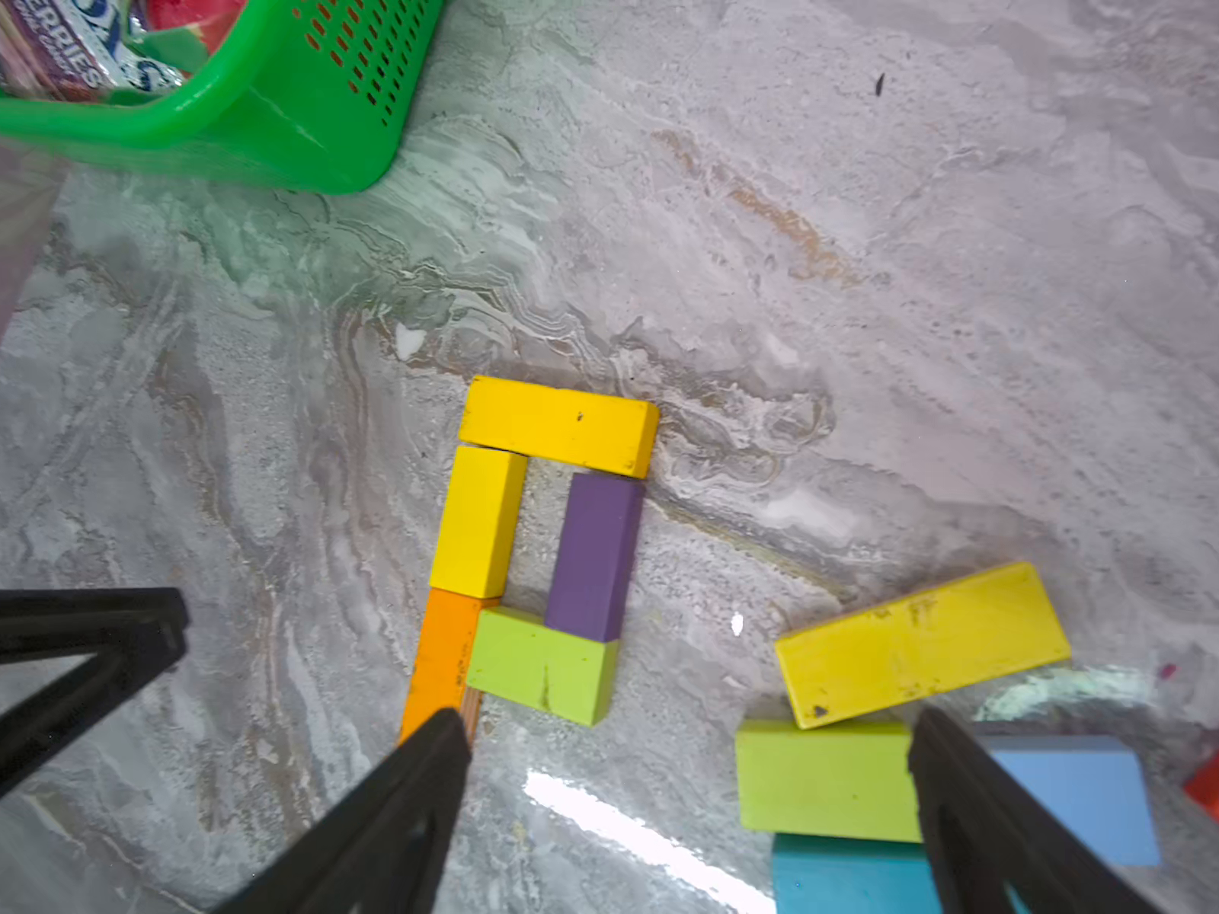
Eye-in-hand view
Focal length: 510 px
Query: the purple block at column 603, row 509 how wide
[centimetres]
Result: ~2.6 cm
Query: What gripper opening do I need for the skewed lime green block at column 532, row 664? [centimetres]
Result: ~2.7 cm
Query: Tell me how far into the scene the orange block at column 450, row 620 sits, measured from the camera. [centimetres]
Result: ~19.3 cm
